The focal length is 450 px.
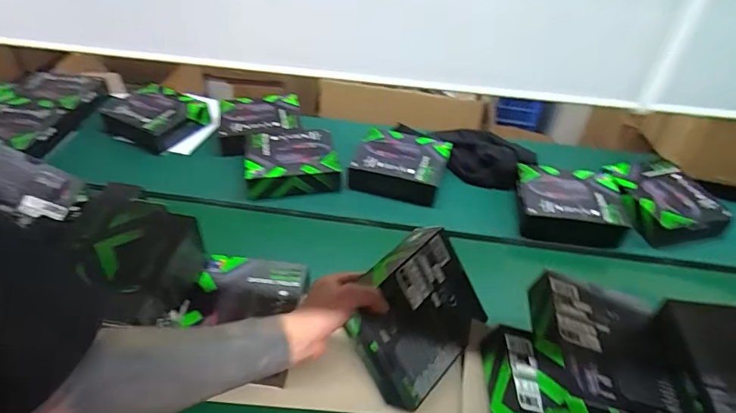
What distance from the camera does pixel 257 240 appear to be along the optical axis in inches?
36.17

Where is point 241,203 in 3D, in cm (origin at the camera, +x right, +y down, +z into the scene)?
(-24.5, -0.5, 87.7)

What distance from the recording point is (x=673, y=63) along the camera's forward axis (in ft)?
0.354

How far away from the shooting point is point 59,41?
12.9cm

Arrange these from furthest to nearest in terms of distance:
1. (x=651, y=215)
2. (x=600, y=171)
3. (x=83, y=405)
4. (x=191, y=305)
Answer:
(x=600, y=171)
(x=651, y=215)
(x=191, y=305)
(x=83, y=405)

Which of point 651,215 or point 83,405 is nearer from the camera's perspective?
point 83,405

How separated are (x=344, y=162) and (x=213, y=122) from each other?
387 mm

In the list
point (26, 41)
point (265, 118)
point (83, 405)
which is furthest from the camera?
point (265, 118)

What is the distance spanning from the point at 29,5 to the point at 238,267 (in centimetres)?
61.8

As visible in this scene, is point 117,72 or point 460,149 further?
point 117,72

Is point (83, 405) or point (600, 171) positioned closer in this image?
point (83, 405)

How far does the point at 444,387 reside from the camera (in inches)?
24.12

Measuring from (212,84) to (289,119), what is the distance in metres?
0.865

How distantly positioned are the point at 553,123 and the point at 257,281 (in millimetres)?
1397

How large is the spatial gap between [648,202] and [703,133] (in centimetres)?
22.2

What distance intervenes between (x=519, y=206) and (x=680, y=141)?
0.379 metres

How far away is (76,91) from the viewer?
3.403ft

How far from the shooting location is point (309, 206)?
0.877 m

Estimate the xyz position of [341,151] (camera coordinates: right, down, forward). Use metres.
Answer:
(-0.055, -0.112, 0.927)

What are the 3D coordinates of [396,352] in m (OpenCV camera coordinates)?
(0.034, 0.173, 0.540)

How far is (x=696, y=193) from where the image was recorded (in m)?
0.862

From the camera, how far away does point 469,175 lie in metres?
0.940

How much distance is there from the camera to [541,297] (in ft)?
1.985
